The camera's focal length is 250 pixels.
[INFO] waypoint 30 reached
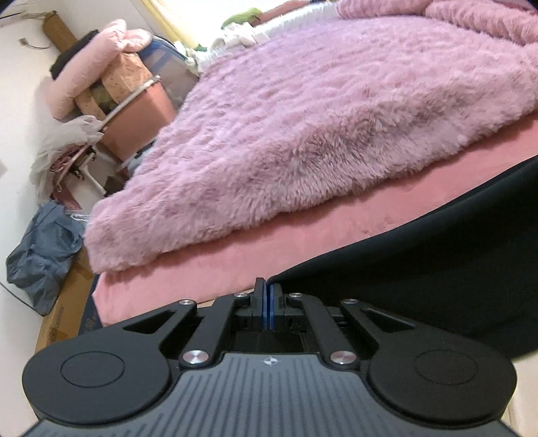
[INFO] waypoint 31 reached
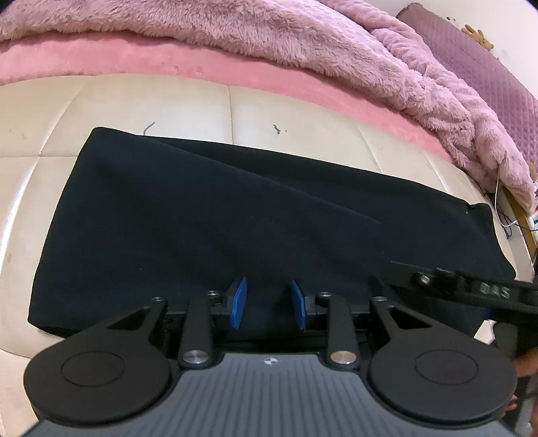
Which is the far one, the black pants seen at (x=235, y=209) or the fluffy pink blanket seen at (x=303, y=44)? The fluffy pink blanket
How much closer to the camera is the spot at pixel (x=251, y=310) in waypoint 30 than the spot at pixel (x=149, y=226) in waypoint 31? 4.6 cm
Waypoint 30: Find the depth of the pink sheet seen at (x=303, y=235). 32.0 cm
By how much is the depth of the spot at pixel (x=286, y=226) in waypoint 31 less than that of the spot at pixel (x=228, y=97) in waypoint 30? 57.7 cm
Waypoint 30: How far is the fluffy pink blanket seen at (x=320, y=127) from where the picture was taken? 28.7 cm
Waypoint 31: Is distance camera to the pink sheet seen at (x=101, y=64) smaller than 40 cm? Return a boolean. True
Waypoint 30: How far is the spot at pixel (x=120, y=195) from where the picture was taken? 40.0 cm
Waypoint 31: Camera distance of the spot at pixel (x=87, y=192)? 14.3 cm
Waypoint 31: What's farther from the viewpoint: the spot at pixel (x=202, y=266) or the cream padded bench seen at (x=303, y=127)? The cream padded bench seen at (x=303, y=127)
